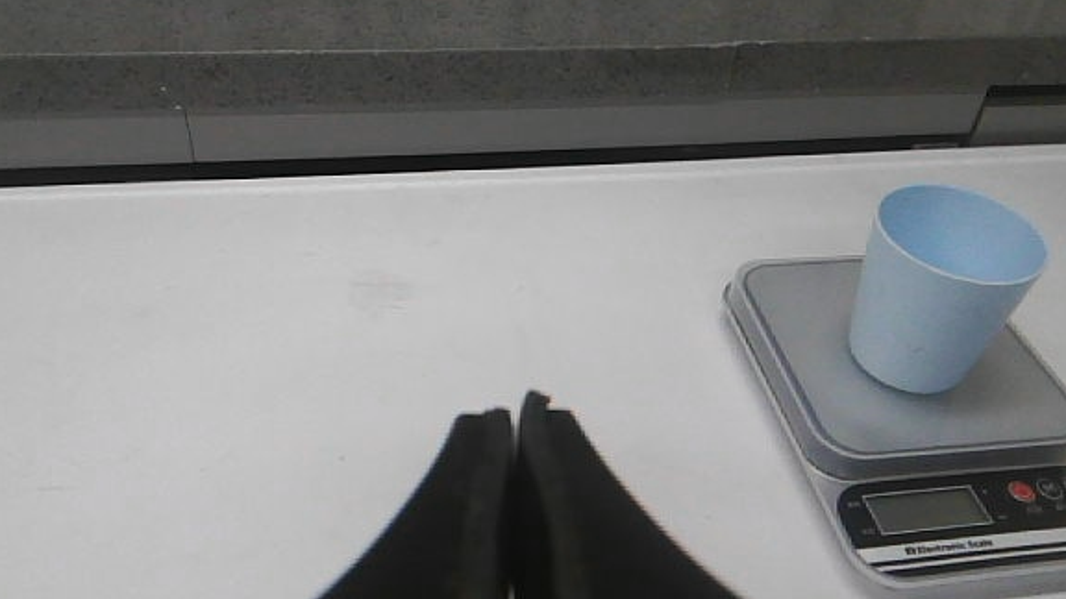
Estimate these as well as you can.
**Question:** Up or down: where is the scale seen at column 961, row 496 in the image relative to the cup?
**Answer:** down

**Question:** For the cup to end up horizontally centred in the image, which way sideways does it need to move?
**Answer:** left

**Question:** Does the scale seen at column 961, row 496 have to shift right or left so it's in the horizontal middle of the photo?
**Answer:** left

